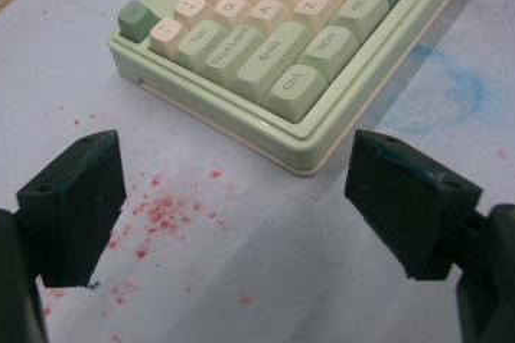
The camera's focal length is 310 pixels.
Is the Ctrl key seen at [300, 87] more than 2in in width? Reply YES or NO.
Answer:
NO.
